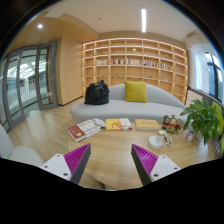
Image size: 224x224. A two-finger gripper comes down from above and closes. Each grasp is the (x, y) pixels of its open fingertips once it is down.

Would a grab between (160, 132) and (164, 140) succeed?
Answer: Yes

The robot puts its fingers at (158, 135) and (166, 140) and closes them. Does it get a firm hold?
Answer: No

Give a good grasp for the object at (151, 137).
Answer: [[156, 134], [164, 139]]

